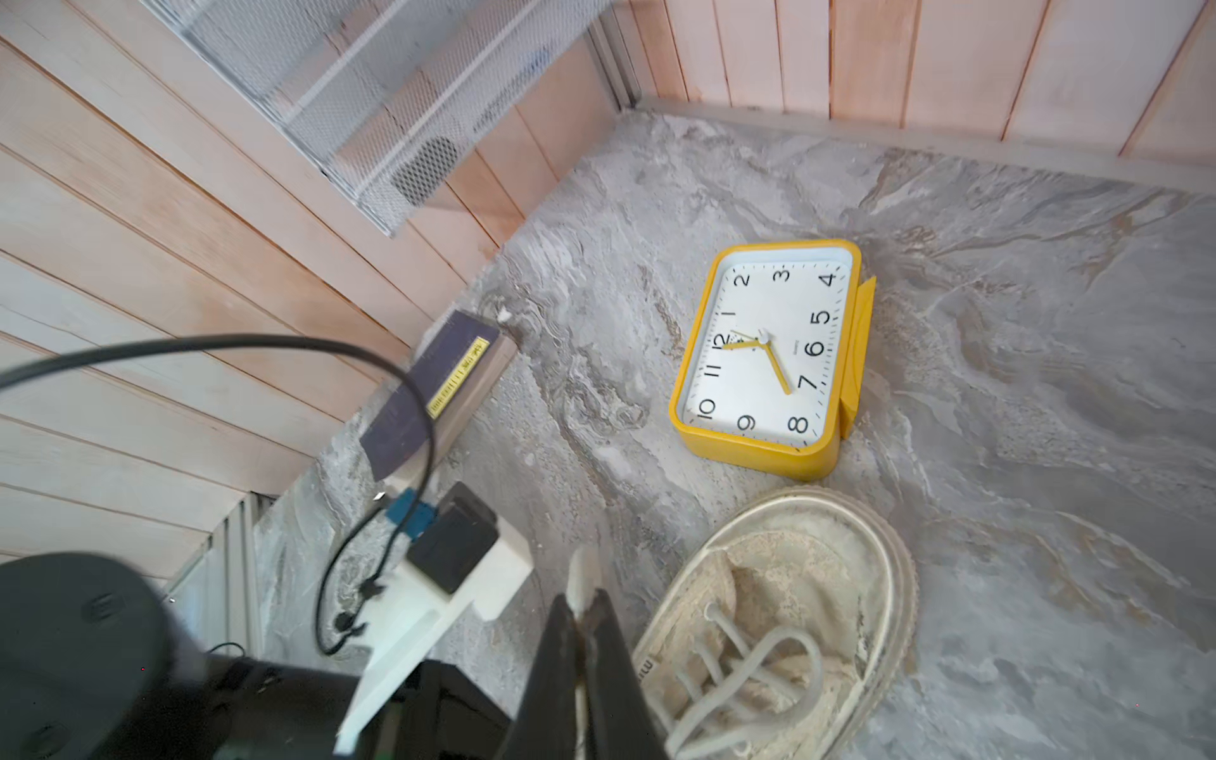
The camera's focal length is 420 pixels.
Prompt: Which is nearer to us in this shot, the yellow clock or the shoelace? Reply in plain English.
Response: Of the yellow clock and the shoelace, nearest the camera position is the shoelace.

Prompt: What's the actual width across the yellow clock (centimeters)? Reply in plain English.
Response: The real-world width of the yellow clock is close to 10.7 centimeters.

Prompt: How long would the yellow clock be if I held it up to a ruler (centimeters)? Reply in plain English.
Response: The longest visible dimension of the yellow clock is 15.1 centimeters.

